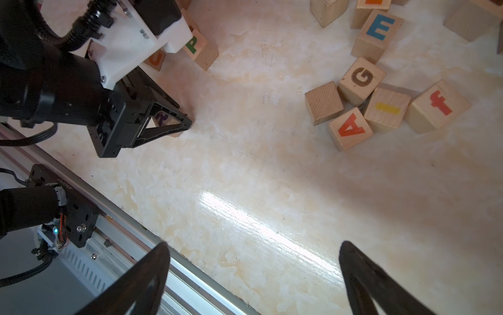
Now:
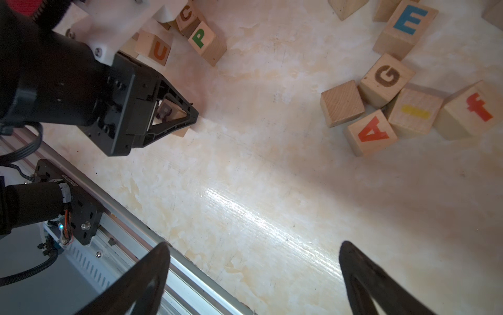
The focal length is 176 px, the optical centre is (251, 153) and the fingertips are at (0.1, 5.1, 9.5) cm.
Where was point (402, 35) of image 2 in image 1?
[374, 41]
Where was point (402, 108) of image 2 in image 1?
[376, 105]
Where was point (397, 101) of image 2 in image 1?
[371, 99]
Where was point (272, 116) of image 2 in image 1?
[261, 116]
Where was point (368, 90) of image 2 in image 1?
[347, 90]
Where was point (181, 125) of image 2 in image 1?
[173, 131]
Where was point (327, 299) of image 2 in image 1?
[316, 287]
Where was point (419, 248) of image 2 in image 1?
[397, 234]
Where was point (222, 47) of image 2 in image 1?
[214, 52]
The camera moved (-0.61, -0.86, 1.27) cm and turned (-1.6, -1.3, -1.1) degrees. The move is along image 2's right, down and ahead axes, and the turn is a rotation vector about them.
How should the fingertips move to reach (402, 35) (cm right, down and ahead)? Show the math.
Same point in image 1: (374, 41)
Lens distortion: small, but non-square pixels can throw off triangulation
Depth by eye: about 15.0 cm
Right of the camera: about 12.9 cm
Down from the camera: about -9.3 cm
Offset = (right, down, depth) - fingertips = (12.9, -9.3, 15.0) - (0.1, 5.1, 9.5) = (12.8, -14.4, 5.5) cm
Between the fingers? no
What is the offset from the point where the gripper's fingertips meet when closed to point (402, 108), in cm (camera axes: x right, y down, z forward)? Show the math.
Same point in image 1: (376, 105)
Lens distortion: small
Without the rotation = (376, 105) rotated by (1.6, 1.3, 1.1) degrees = (384, 101)
Parallax in x = 384 - 402 = -18 px
Pixels from centre = 384 - 251 = 133 px
Depth = (focal length * move right - pixels from centre * move ahead) / parallax = (176 * (-0.61) - 133 * 1.27) / (-18) = (-107.36 - 168.91) / (-18) = -276.27 / (-18) = 15.3 cm
Right of the camera: about 13.1 cm
Down from the camera: about -3.6 cm
Offset = (right, down, depth) - fingertips = (13.1, -3.6, 15.3) - (0.1, 5.1, 9.5) = (13.0, -8.7, 5.8) cm
Between the fingers? no
